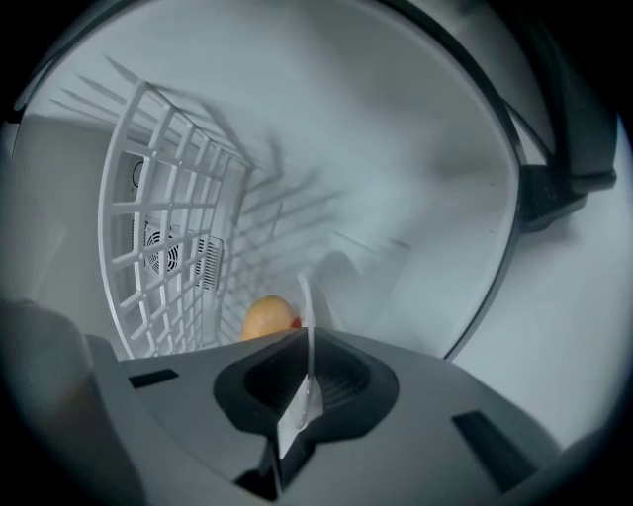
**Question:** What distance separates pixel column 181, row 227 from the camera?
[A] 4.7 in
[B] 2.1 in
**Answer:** [A]

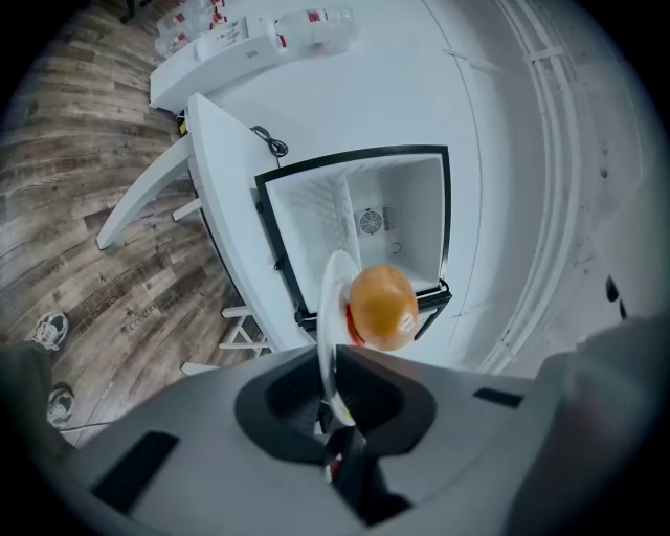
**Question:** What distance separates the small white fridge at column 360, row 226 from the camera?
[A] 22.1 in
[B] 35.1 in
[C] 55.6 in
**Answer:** [A]

